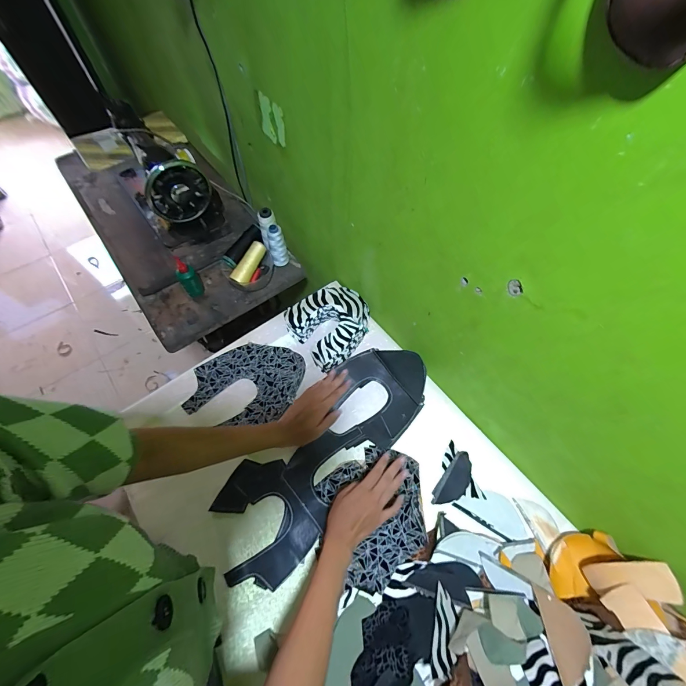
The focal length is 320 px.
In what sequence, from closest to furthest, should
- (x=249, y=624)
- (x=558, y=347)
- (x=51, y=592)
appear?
(x=51, y=592)
(x=558, y=347)
(x=249, y=624)

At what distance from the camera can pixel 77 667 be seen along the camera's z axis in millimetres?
186

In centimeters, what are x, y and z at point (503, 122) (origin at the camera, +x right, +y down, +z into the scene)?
(15.1, -20.8, 30.7)

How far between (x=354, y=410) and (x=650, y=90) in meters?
0.577

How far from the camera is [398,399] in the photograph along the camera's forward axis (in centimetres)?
65.2

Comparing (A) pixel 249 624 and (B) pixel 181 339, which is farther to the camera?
(B) pixel 181 339

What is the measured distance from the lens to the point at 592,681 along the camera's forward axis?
0.404 meters

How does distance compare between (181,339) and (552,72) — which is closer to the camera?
(552,72)

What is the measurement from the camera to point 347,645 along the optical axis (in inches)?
18.82

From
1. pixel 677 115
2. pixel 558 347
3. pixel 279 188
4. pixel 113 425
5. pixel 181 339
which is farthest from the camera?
pixel 279 188

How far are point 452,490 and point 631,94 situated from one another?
57.9 cm

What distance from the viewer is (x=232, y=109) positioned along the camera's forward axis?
2.468ft

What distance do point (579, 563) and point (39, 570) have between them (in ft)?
2.331

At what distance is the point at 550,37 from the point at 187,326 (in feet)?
2.479

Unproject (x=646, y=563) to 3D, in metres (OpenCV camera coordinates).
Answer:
(0.427, 0.311, 0.452)

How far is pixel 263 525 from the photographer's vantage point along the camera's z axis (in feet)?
1.851

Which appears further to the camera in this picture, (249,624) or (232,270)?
(232,270)

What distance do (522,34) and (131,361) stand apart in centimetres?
165.4

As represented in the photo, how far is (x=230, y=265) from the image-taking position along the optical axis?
0.771 m

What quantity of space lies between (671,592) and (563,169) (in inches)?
22.28

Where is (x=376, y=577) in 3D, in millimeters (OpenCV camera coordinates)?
(54, 383, 522)

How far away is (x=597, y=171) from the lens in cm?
26.2

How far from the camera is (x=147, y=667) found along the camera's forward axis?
0.713 feet
